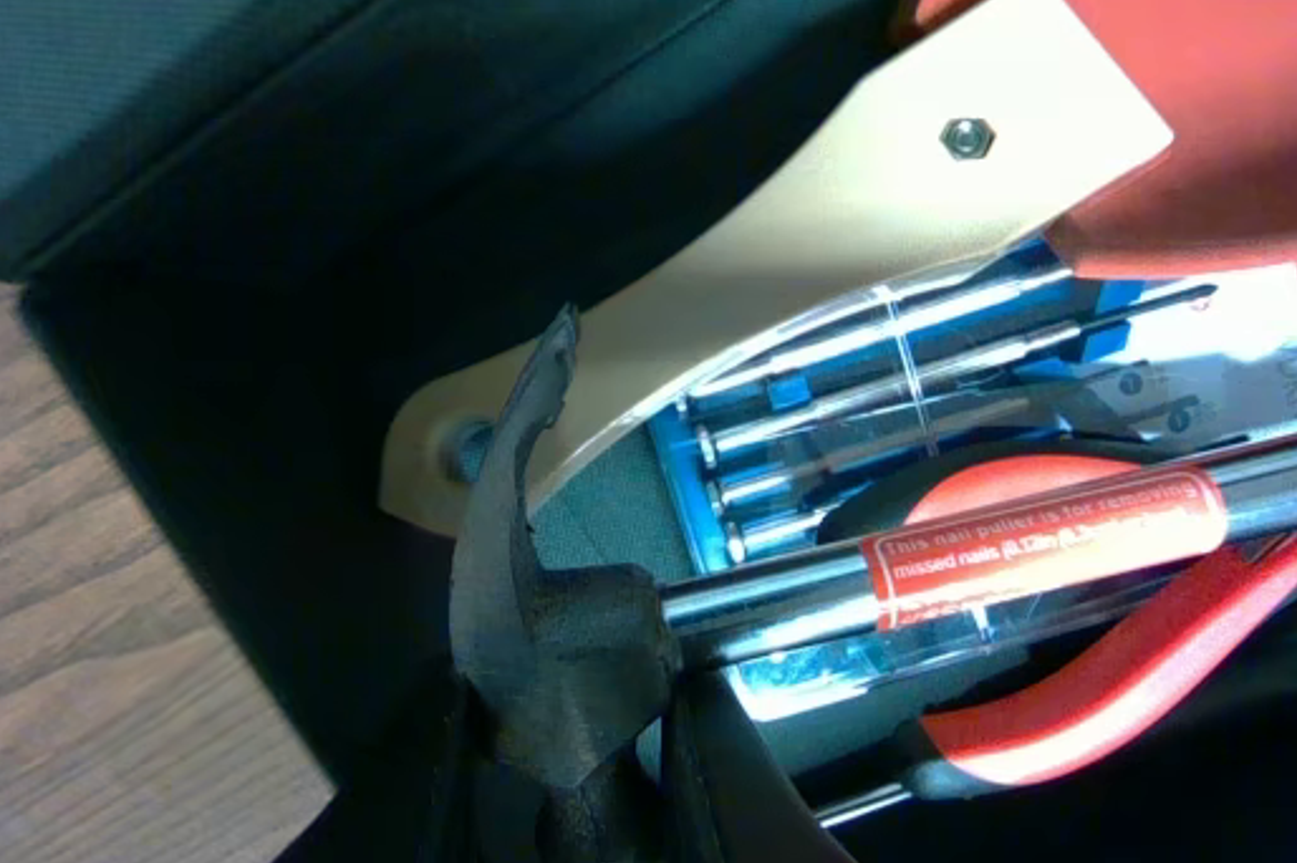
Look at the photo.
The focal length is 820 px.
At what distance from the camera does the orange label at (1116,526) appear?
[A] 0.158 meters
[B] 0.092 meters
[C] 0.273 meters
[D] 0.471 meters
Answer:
B
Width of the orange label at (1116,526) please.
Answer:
0.010 meters
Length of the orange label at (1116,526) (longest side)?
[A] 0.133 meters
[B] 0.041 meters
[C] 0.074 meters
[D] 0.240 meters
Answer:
B
